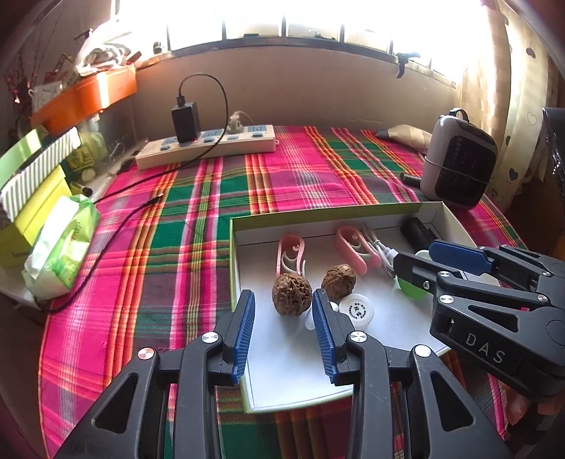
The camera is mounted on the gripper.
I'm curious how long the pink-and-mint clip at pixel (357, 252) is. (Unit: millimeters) It comes to about 47 mm.
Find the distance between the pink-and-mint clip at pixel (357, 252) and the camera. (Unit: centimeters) It's about 18.8 cm away.
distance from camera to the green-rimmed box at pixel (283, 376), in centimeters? Somewhere near 12.6 cm.
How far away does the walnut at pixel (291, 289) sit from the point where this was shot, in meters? Around 0.141 m.
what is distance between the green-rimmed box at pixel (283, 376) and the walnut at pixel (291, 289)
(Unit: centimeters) About 6.2 cm.
